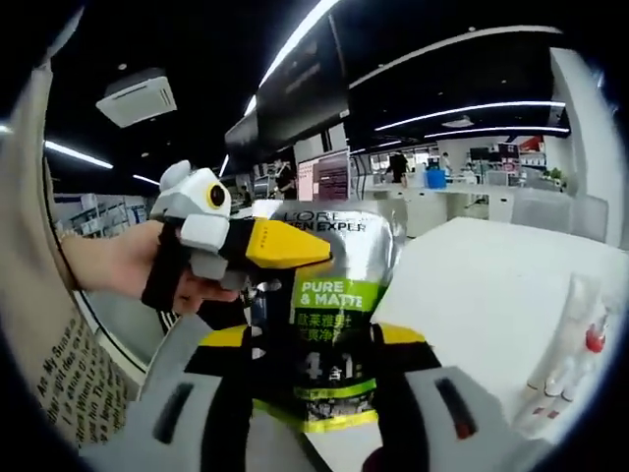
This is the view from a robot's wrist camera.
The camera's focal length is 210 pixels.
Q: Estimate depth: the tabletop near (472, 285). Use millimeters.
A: Maybe 387 mm.
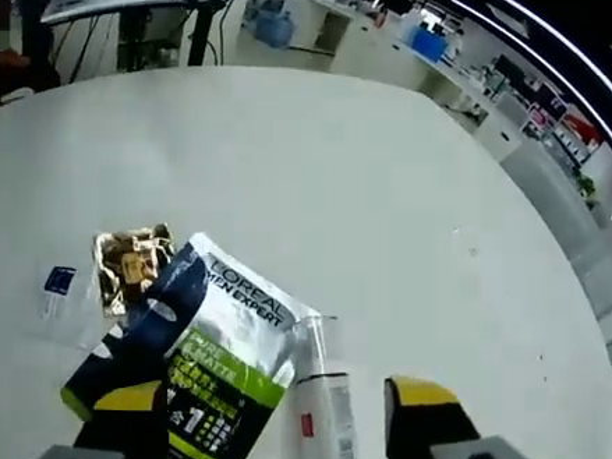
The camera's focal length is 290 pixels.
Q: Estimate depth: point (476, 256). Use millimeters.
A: Maybe 363 mm.
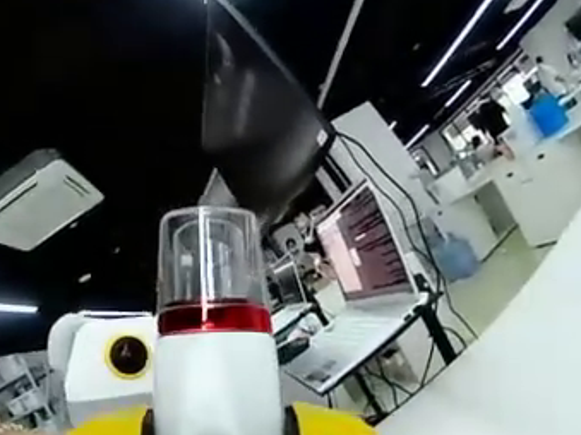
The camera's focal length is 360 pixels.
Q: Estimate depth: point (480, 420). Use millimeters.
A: Maybe 368 mm.
